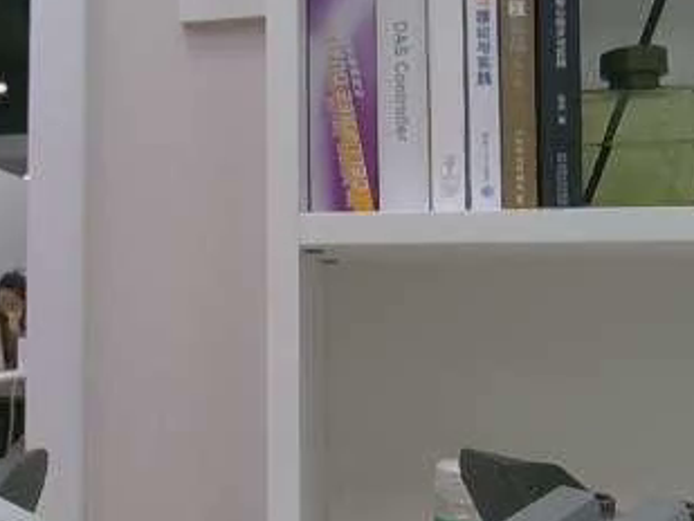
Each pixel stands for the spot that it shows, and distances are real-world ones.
Euclidean pixel x=313, y=149–pixel x=549, y=427 - 0.31 m
distance from camera to pixel x=549, y=427 - 0.72 m
pixel x=650, y=59-pixel x=156, y=167 closer to camera - pixel x=650, y=59
farther from lens, pixel x=313, y=149 or pixel x=37, y=106 - pixel x=37, y=106
pixel x=286, y=140 z distance from camera - 0.49 m
pixel x=156, y=167 distance from pixel x=286, y=140 - 0.29 m
pixel x=183, y=75 depth from viewpoint - 0.75 m
